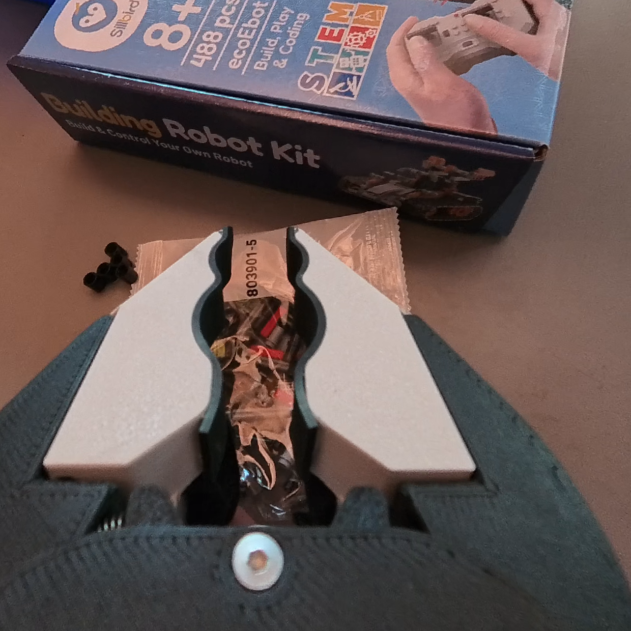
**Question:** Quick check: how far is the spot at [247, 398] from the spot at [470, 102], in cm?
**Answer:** 13.9 cm

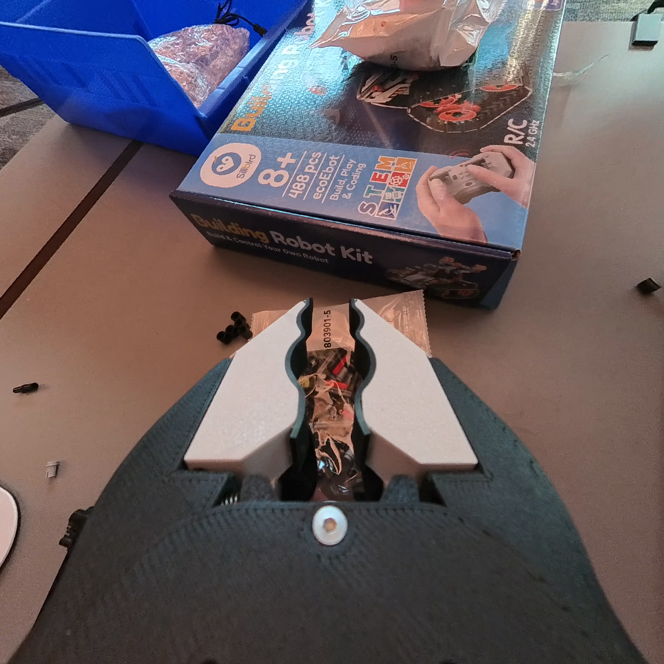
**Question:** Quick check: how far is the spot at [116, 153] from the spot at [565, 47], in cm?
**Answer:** 48.9 cm

